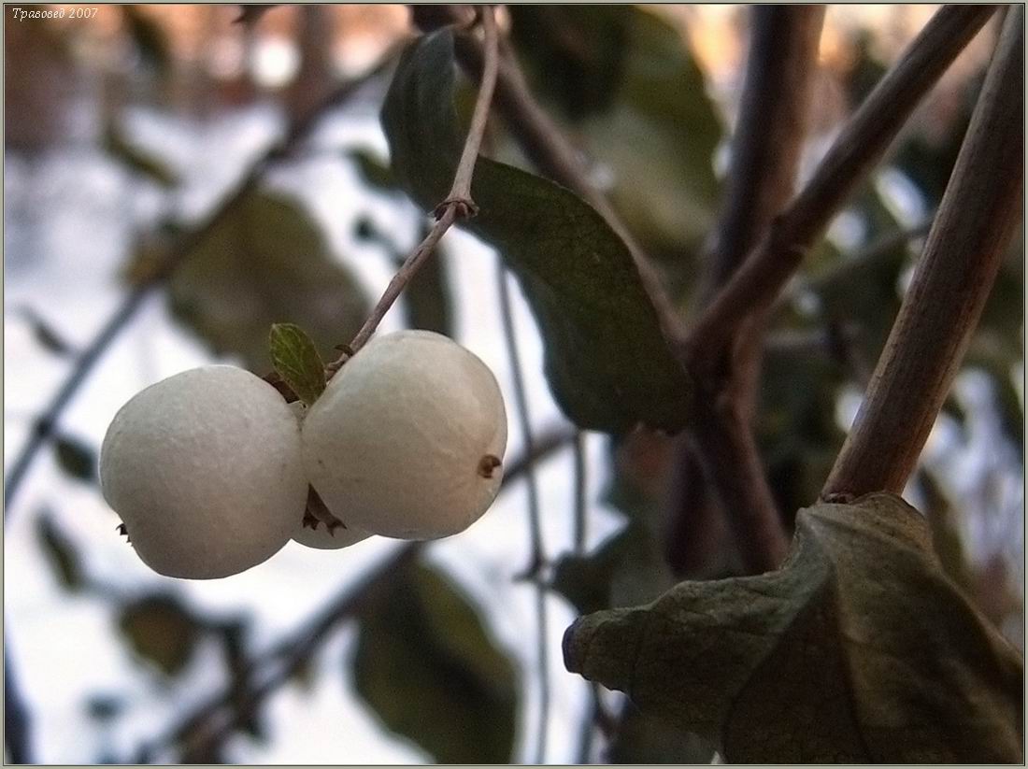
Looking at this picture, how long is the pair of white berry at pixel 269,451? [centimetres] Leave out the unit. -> 2.2
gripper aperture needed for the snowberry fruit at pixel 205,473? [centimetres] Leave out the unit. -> 1.2
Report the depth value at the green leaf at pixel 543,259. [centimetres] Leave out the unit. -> 10.3
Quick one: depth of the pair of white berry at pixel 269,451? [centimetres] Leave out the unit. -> 8.7
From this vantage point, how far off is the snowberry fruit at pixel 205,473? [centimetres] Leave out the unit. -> 8.6
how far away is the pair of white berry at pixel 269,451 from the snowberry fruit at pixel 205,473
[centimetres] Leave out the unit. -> 0.4
